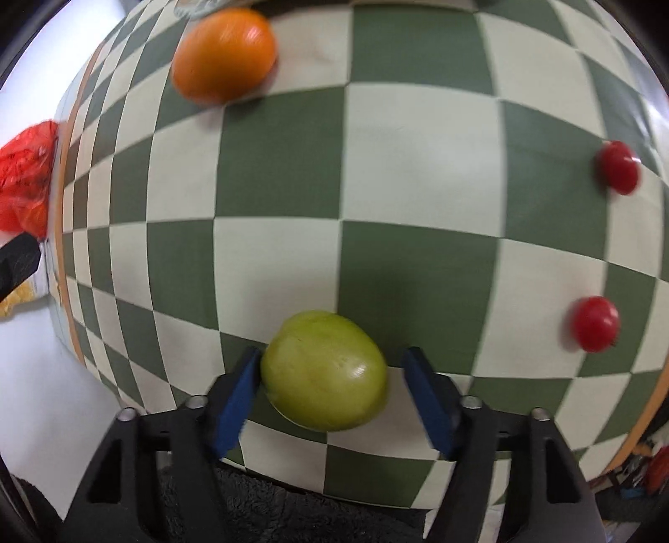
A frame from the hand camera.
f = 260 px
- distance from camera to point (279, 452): 0.179 m
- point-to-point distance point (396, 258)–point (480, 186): 0.056 m
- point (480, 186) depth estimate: 0.102 m
